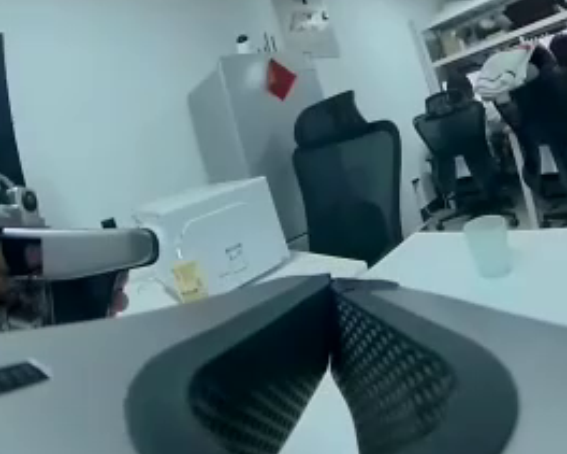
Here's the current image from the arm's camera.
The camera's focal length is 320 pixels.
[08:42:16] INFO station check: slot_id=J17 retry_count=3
Tell me if the surface at (243, 72) is beyond 3 m from the camera. Yes or no? no
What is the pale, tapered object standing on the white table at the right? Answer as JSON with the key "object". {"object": "cup"}
The surface at (142, 252) is it farther from camera than the surface at (39, 117)? Yes or no? no
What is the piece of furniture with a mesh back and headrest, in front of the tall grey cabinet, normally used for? It is normally used for sitting on, usually at a desk.
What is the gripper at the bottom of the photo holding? Nothing, it's empty
the pale cup @ (490, 244) or the surface at (172, 44) nearer to camera
Answer in a sentence. It looks like the pale cup @ (490, 244) is nearer.
I'm trying to figure out if the surface at (310, 136) or the surface at (439, 220) is closer to the camera. Which? Tell me briefly. The surface at (310, 136), I think.
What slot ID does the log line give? The slot ID in the log line is J17.
